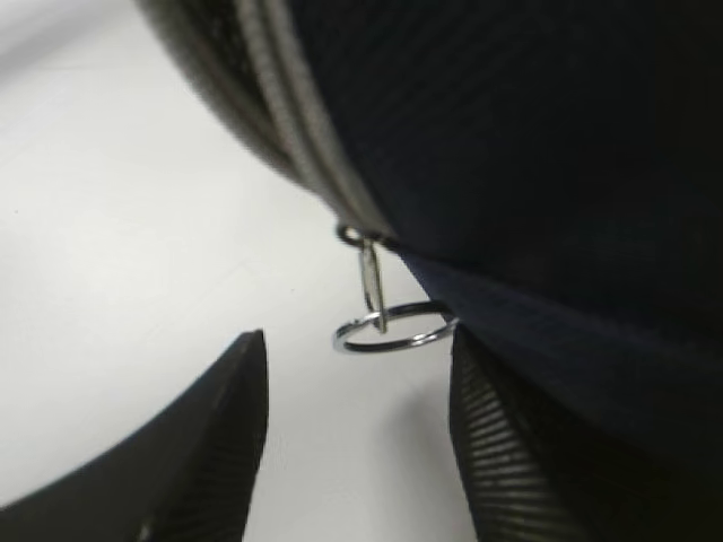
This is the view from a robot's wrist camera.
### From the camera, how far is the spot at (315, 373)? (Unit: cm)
19.1 centimetres.

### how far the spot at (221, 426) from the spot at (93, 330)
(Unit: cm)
18.0 centimetres.

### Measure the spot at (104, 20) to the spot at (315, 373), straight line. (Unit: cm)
34.9 centimetres.

